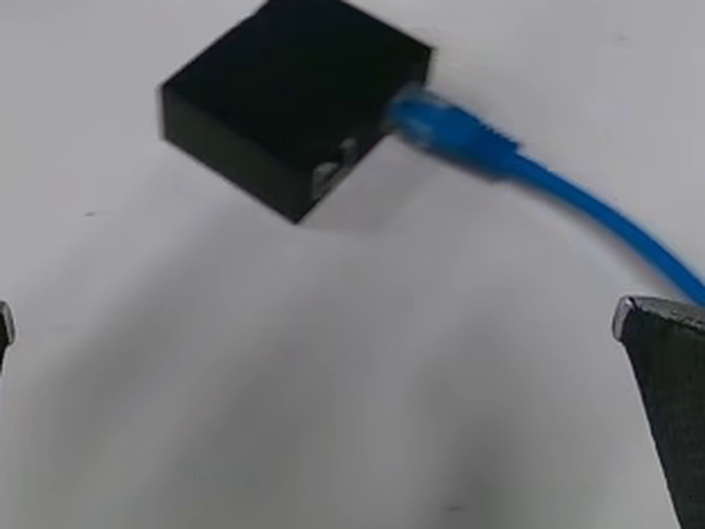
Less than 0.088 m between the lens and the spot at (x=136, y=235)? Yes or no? no
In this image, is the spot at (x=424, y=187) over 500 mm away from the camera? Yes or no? no
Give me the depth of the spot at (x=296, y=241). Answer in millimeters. 209 mm
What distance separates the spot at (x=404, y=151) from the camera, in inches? 8.9 in
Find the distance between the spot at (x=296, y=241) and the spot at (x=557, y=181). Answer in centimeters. 6.2 cm
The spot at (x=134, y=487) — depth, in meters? 0.168 m
